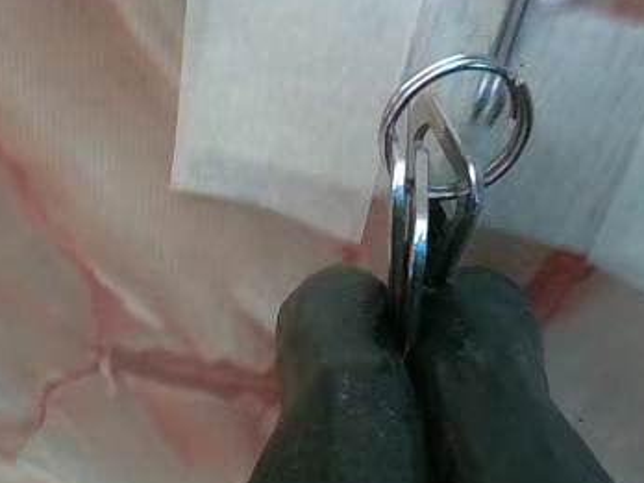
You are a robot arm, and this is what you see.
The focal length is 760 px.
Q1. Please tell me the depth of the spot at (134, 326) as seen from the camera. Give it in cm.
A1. Approx. 15.1 centimetres.

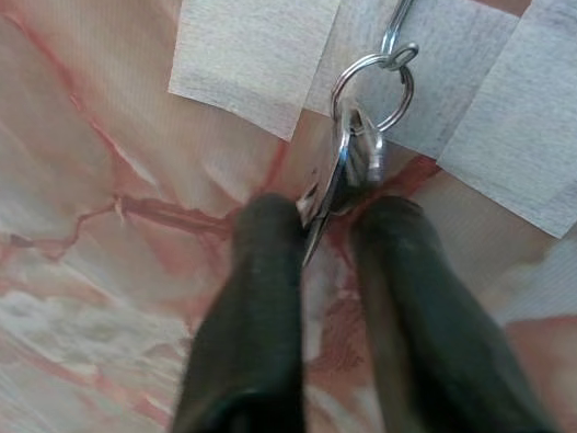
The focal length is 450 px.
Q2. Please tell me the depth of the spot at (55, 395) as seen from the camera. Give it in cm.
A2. Approx. 33.8 centimetres.

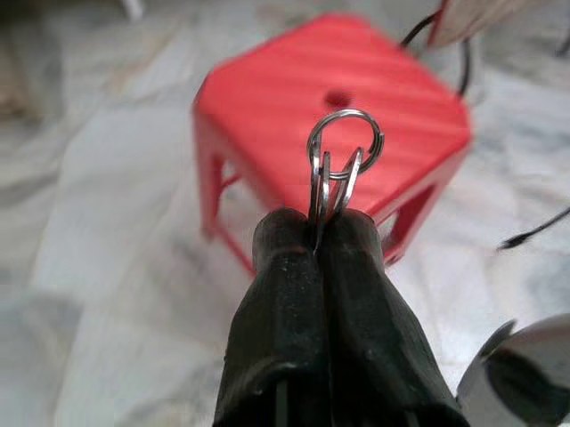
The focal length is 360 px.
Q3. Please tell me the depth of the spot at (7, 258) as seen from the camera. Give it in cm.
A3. Approx. 78.4 centimetres.

